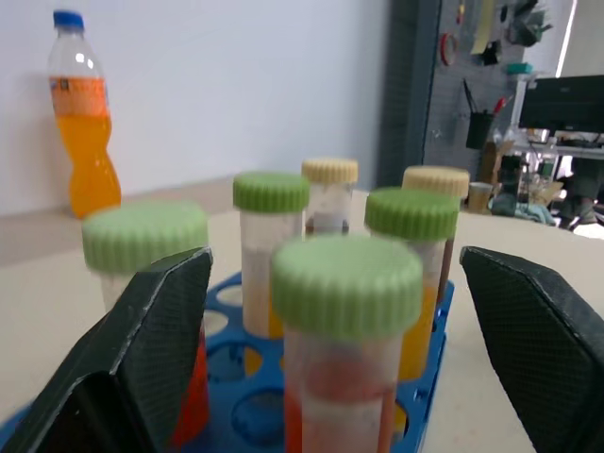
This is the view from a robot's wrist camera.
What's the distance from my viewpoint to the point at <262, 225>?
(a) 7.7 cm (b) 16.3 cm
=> b
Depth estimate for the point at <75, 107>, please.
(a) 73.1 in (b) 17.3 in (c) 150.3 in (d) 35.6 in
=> b
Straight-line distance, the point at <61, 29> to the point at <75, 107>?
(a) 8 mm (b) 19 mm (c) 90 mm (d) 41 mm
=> c
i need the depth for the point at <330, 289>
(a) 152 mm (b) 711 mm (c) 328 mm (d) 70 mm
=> d
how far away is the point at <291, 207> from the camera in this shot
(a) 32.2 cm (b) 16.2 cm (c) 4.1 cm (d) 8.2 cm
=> b
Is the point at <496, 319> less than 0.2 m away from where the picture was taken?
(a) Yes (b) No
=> a
